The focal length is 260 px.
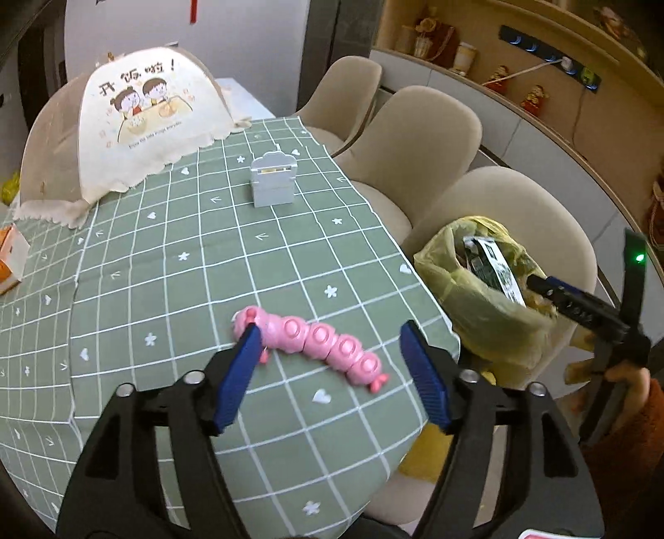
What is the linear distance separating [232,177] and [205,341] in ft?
0.84

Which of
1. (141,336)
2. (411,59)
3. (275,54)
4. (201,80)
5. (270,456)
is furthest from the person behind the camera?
(275,54)

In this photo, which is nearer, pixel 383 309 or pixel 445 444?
pixel 383 309

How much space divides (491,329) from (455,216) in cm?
21.2

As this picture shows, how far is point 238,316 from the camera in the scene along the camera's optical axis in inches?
7.85

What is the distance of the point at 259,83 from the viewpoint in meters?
1.51

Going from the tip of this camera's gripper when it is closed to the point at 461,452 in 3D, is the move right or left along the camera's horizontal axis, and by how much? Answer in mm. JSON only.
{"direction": "right", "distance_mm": 32}

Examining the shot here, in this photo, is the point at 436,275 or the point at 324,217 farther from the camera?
the point at 324,217

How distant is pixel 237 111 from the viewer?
522 millimetres

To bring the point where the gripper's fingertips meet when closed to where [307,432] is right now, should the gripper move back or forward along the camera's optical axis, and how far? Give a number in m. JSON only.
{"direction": "forward", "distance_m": 0.046}

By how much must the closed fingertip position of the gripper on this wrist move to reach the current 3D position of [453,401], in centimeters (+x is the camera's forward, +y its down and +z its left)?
(-6.7, 0.7, -3.9)

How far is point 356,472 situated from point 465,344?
7.60 inches

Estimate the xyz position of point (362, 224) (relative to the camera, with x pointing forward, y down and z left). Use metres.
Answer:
(0.332, -0.053, -0.044)

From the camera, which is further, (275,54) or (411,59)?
(275,54)

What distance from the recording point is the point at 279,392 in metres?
0.20

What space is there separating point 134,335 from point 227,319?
0.350 feet

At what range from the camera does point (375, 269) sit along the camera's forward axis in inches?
11.53

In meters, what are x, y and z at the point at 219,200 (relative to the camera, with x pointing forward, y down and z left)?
(0.323, -0.089, 0.153)

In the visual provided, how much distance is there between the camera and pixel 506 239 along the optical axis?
35.6 centimetres

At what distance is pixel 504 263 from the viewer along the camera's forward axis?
0.32m

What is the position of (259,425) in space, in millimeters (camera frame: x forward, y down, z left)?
(174, 133, 58)

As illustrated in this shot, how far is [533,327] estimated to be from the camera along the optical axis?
0.738ft

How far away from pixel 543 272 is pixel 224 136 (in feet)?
2.10

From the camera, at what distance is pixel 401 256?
0.31 meters

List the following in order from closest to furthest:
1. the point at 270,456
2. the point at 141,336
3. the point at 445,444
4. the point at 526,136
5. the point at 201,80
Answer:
the point at 270,456, the point at 141,336, the point at 445,444, the point at 201,80, the point at 526,136

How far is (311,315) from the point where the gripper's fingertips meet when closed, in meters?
0.12

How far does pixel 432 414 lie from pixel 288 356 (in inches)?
6.54
